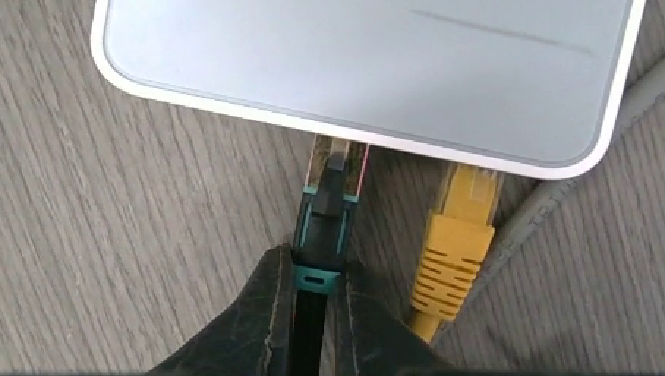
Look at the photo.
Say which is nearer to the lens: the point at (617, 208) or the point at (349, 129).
The point at (349, 129).
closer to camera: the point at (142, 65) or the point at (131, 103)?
The point at (142, 65).
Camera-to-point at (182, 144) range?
Approx. 0.150 metres.
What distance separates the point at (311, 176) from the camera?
Approx. 0.133 metres.
